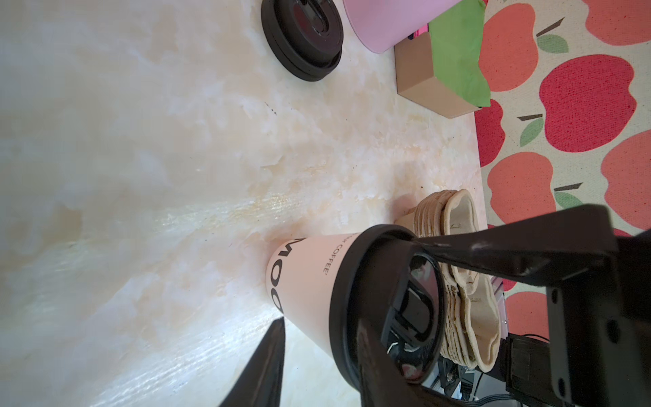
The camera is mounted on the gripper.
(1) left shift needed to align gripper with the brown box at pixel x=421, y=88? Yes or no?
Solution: No
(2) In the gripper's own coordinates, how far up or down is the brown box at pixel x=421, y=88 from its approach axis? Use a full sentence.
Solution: The up/down move of the end effector in its own frame that lines it up with the brown box at pixel x=421, y=88 is 7.3 cm up.
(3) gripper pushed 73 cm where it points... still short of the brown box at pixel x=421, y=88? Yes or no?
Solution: No
